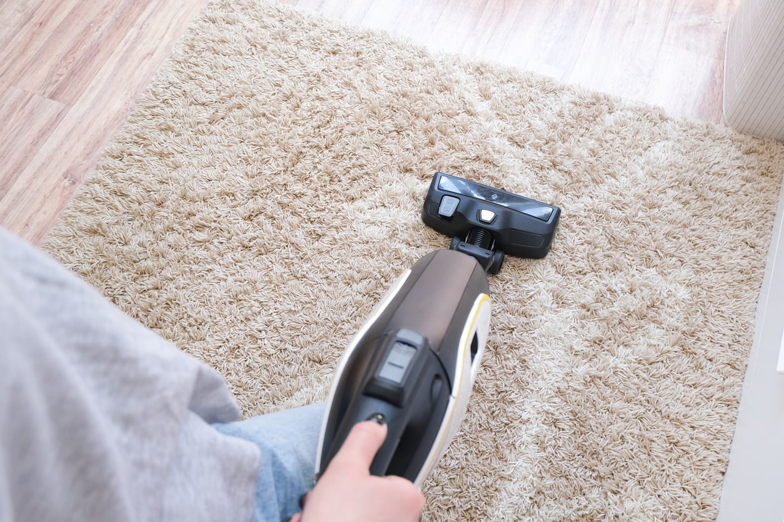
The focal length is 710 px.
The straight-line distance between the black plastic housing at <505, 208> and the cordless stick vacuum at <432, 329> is thirty-nine centimetres.
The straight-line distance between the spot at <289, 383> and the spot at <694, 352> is seventy-three centimetres.
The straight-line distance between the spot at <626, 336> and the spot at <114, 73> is one hundred eighteen centimetres.
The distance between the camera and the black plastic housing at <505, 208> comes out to one hundred thirty-one centimetres.
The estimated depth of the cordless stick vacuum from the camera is one hundred one centimetres.
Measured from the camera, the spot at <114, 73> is one hundred fifty-four centimetres away.
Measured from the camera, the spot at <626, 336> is one hundred thirty centimetres away.
